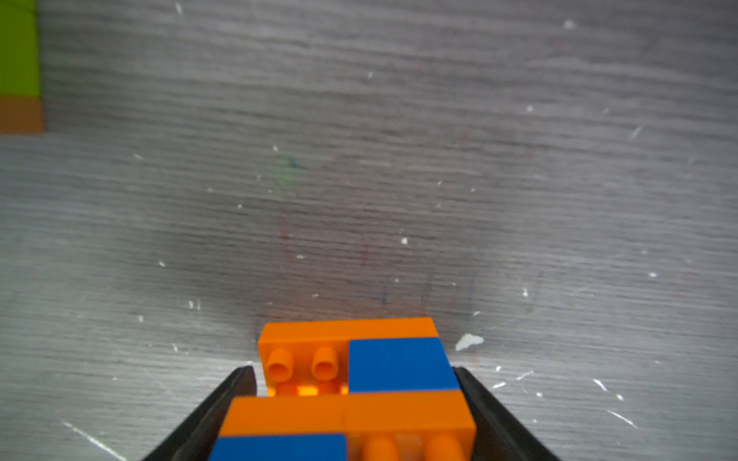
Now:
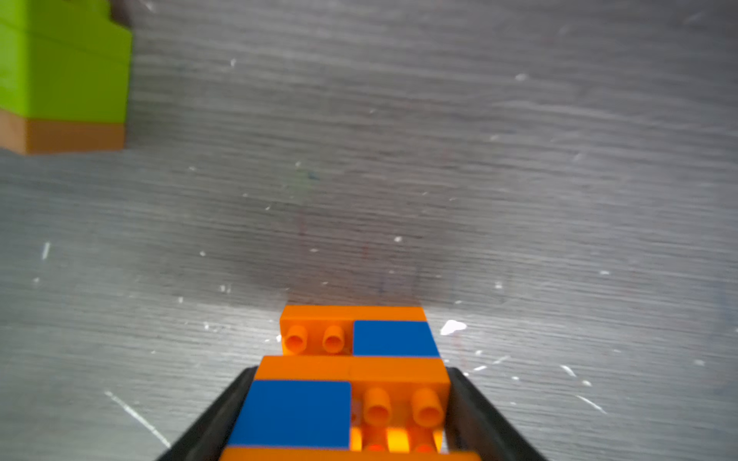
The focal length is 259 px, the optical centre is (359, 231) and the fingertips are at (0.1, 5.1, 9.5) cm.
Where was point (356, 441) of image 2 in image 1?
out of view
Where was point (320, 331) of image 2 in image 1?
[309, 356]
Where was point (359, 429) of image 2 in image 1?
out of view
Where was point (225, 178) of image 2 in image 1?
[182, 169]
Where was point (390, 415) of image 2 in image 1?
out of view
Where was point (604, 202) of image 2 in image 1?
[662, 190]
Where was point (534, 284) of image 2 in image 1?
[568, 290]
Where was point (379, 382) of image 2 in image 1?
[383, 431]
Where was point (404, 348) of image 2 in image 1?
[413, 377]
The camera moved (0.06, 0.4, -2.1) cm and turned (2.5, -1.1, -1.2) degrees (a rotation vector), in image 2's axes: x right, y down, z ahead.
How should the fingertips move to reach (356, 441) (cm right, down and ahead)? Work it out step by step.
Same point in image 1: out of view, so can't triangulate
Estimated depth ≈ 8.2 cm
Right of the camera ≈ -0.1 cm
Down from the camera ≈ 6.2 cm
Offset = (right, down, depth) − fingertips = (-0.1, 6.2, 8.2) − (0.1, 5.1, 9.5) = (-0.2, 1.1, -1.3) cm
Between the fingers? yes
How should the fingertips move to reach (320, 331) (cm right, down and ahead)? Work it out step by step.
Same point in image 1: (309, 356)
Lens distortion: small
Corrected for the turn = (309, 356) rotated by (-2.5, 1.1, 1.2) degrees = (310, 369)
Disparity in y = 369 − 331 = 38 px
Pixels from centre = 369 − 231 = 138 px
Depth = (focal length × move down − pixels from centre × move ahead) / disparity = (259 × 0.4 − 138 × (-2.1)) / 38 = (103.6 − (-289.8)) / 38 = 393.4 / 38 = 10.4 cm
Right of the camera ≈ -1.5 cm
Down from the camera ≈ 3.7 cm
Offset = (right, down, depth) − fingertips = (-1.5, 3.7, 10.4) − (0.1, 5.1, 9.5) = (-1.6, -1.4, 0.9) cm
Between the fingers? maybe
